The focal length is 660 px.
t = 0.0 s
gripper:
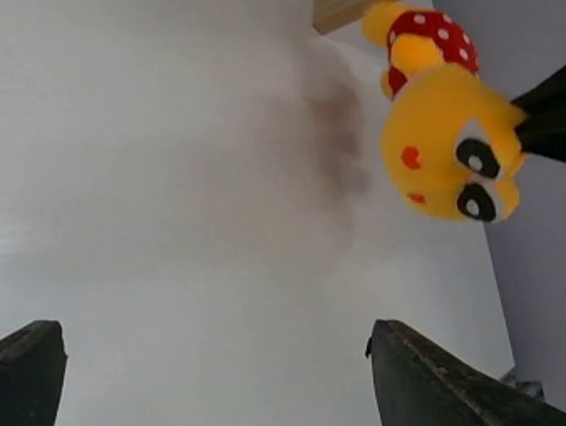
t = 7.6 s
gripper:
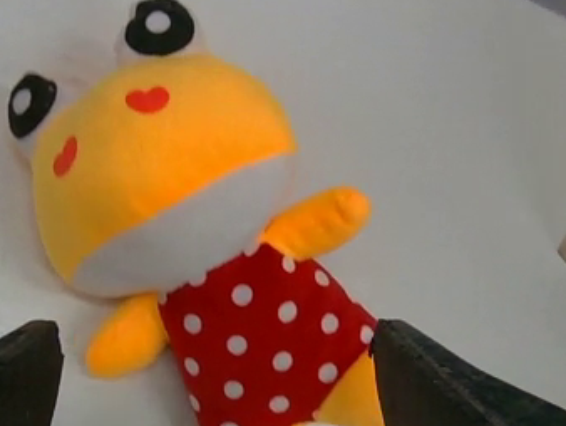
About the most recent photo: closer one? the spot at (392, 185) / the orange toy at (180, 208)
the orange toy at (180, 208)
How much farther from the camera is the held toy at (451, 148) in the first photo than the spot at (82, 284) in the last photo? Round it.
0.13m
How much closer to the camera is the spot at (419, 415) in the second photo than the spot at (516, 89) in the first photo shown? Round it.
0.68m
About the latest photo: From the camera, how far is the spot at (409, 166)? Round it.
0.38m
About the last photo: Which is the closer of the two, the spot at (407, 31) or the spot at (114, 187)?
the spot at (114, 187)
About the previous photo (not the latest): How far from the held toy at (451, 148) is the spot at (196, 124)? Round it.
0.15m
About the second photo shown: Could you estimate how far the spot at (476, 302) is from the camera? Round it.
0.37m
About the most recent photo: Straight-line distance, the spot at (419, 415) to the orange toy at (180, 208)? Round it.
0.14m
